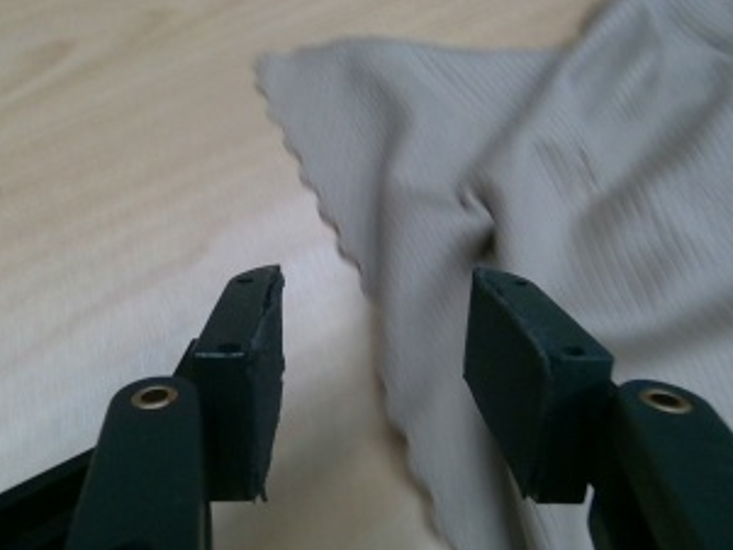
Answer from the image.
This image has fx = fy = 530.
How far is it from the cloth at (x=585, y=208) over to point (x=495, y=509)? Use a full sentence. Measured in 3D, the distance from the cloth at (x=585, y=208) to point (x=495, y=509) is 0.101 meters.
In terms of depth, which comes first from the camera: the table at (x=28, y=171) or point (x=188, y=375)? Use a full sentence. Looking at the table at (x=28, y=171) and point (x=188, y=375), what sits nearer the lens is point (x=188, y=375).
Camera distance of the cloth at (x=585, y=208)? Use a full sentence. The camera sees the cloth at (x=585, y=208) at a depth of 0.177 meters.
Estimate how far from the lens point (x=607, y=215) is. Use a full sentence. The distance between the camera and point (x=607, y=215) comes out to 0.177 meters.
